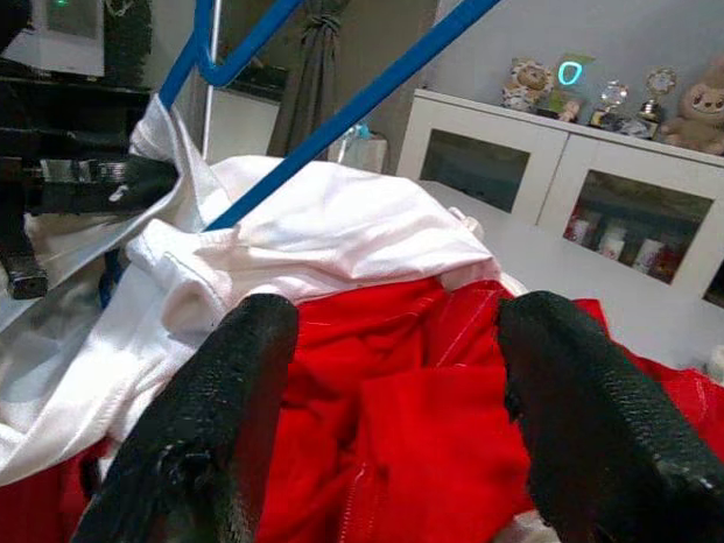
point (x=368, y=368) distance to camera (cm) ... 21.9
point (x=631, y=448) / point (x=169, y=187) distance (cm) ... 21.1
nearest to cam (point (x=313, y=512)|point (x=169, y=187)) ... point (x=313, y=512)
camera proximity point (x=303, y=393) vs point (x=631, y=448) ... point (x=631, y=448)
spatial distance point (x=367, y=345) to point (x=77, y=337) (cm) ... 14.0
estimated 3D distance, point (x=313, y=512) to point (x=368, y=368) (cm) ... 8.2
point (x=367, y=345) camera depth (cm) ... 23.7
point (x=77, y=337) z distance from camera (cm) ... 22.5
